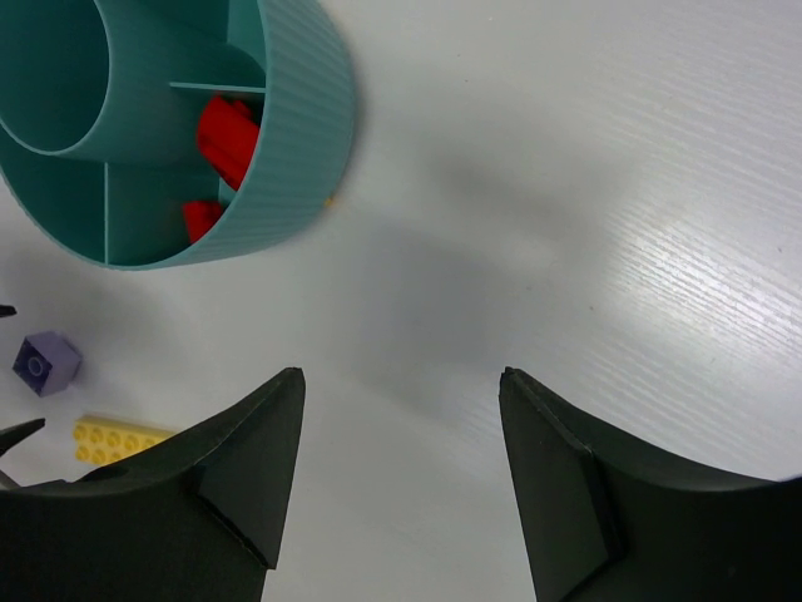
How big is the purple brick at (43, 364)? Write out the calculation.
Actual size ≈ 3.8 cm
Edges: (26, 382), (67, 341)
Size in the image = √((67 - 26)² + (382 - 341)²) = 58 px
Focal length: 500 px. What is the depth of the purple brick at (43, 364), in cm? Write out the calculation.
Depth = focal length × actual size / size in the image = 500 × 3.8 / 58 = 32.8 cm
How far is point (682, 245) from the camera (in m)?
0.219
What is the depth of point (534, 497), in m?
0.111
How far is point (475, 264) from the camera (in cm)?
25.0
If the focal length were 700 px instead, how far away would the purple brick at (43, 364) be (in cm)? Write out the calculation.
Depth = focal length × actual size / size in the image = 700 × 3.8 / 58 = 45.9 cm
